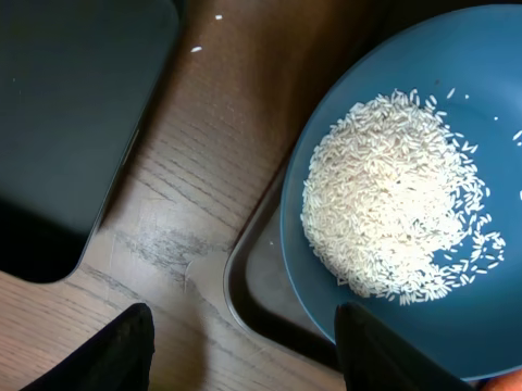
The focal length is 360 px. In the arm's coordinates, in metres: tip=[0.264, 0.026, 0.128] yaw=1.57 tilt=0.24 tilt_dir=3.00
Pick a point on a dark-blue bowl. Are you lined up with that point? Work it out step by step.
Dark-blue bowl: at (505, 52)
Going straight down, the gripper lands at: (236, 202)
Gap right in the image ≈ 0.142 m
Gap up in the image ≈ 0.089 m
Image right, in the arm's axes = (cos(yaw), sin(yaw)) = (cos(1.57), sin(1.57)) = (0.001, 1.000)
Image up, in the arm's axes = (-sin(yaw), cos(yaw)) = (-1.000, 0.001)
Move = gap right × image right + gap up × image up = 0.142 × (0.001, 1.000) + 0.089 × (-1.000, 0.001) = (-0.089, 0.142) m
New position = tip + move = (0.264, 0.026) + (-0.089, 0.142) = (0.175, 0.168) m
Distance to move = √((-0.089)² + 0.142²) = 0.168 m
Lined up (within 0.02 m)? 0.168 ≥ 0.02, so no
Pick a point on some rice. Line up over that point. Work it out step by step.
Rice: at (390, 178)
Going straight down, the gripper lands at: (236, 202)
Gap right in the image ≈ 0.093 m
Gap up in the image ≈ 0.018 m
Image right, in the arm's axes = (cos(yaw), sin(yaw)) = (cos(1.57), sin(1.57)) = (0.001, 1.000)
Image up, in the arm's axes = (-sin(yaw), cos(yaw)) = (-1.000, 0.001)
Move = gap right × image right + gap up × image up = 0.093 × (0.001, 1.000) + 0.018 × (-1.000, 0.001) = (-0.018, 0.093) m
New position = tip + move = (0.264, 0.026) + (-0.018, 0.093) = (0.246, 0.119) m
Distance to move = √((-0.018)² + 0.093²) = 0.095 m
Lined up before moving (within 0.02 m)? 0.095 ≥ 0.02, so no
